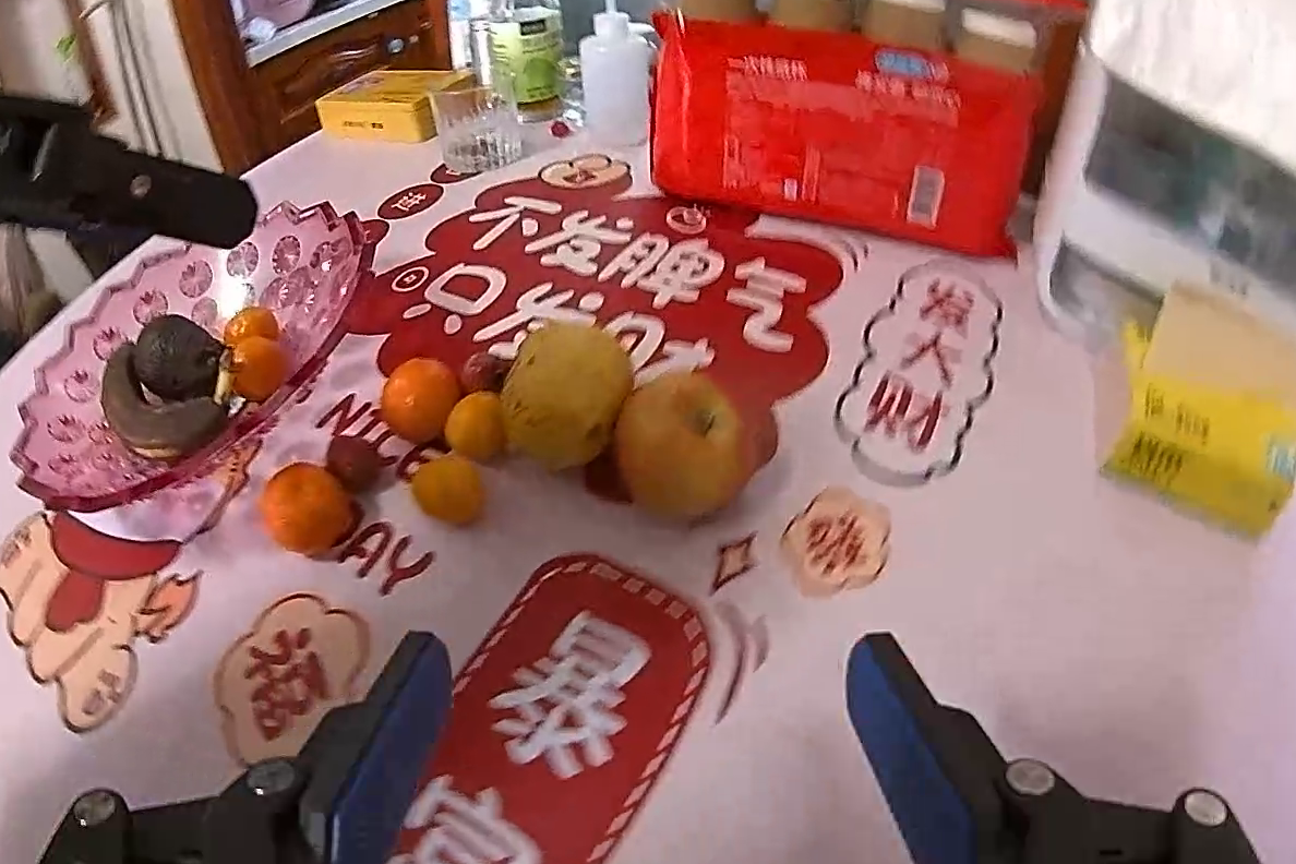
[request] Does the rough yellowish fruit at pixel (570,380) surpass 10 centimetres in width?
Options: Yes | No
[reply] No
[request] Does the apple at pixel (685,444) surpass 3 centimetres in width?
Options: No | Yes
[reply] Yes
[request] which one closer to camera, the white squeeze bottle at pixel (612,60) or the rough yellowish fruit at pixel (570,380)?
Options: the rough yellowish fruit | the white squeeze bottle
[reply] the rough yellowish fruit
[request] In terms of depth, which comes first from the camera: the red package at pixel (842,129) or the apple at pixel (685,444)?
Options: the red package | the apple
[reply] the apple
